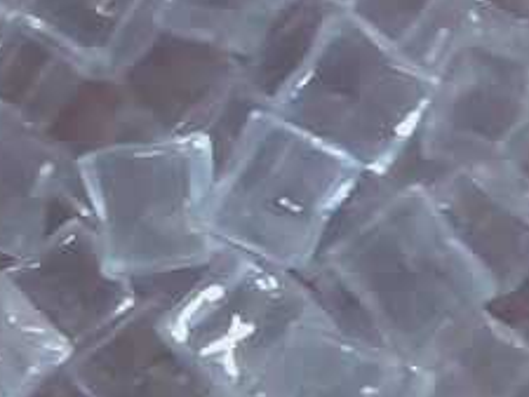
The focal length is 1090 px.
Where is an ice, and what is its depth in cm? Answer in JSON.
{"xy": [149, 186], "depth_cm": 20.4}
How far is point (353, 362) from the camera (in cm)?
20.0
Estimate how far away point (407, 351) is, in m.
0.200
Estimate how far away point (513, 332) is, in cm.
20.6
